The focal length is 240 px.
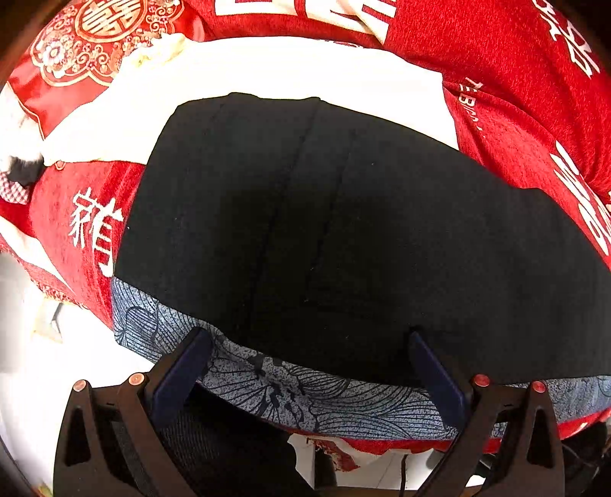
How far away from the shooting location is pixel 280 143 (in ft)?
0.376

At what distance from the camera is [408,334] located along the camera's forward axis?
10.2cm

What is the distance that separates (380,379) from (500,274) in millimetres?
99

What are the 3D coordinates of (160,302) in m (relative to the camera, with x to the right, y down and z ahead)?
(-0.079, 0.024, 0.107)

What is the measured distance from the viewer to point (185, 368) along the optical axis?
79 millimetres

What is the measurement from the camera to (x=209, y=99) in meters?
0.122

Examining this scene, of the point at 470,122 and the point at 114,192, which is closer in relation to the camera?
the point at 114,192

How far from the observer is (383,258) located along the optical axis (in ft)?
0.353

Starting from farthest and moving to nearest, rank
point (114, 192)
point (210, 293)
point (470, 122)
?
point (470, 122)
point (114, 192)
point (210, 293)

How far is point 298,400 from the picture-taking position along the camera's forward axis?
102mm

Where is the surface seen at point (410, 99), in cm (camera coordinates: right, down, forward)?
(11.7, -17.9, 20.1)

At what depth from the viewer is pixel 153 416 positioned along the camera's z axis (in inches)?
1.98

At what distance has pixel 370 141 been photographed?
11.8 centimetres

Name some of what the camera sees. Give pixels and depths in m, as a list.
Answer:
- grey patterned cloth [306,398]: 0.102 m
- white sheet [267,73]: 0.213 m

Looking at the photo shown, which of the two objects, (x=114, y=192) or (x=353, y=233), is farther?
(x=114, y=192)

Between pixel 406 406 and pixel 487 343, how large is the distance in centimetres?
6.2

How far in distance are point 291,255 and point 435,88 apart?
1.012ft

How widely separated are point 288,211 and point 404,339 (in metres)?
0.084
